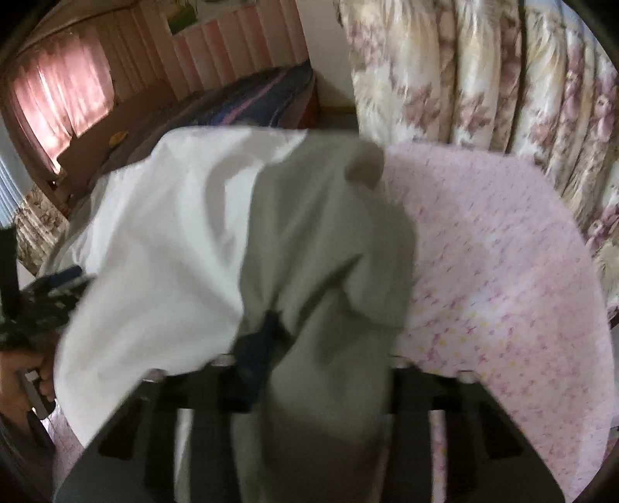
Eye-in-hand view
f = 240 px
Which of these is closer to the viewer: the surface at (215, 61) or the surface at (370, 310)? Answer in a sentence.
Of the two, the surface at (215, 61) and the surface at (370, 310), the one nearest the camera is the surface at (370, 310).
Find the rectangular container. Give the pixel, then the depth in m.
I can't see the rectangular container here.
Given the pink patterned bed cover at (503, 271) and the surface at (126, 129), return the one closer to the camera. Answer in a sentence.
Out of the pink patterned bed cover at (503, 271) and the surface at (126, 129), closest to the camera is the pink patterned bed cover at (503, 271).
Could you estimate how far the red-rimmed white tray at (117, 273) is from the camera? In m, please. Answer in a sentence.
The camera can't see the red-rimmed white tray from here.
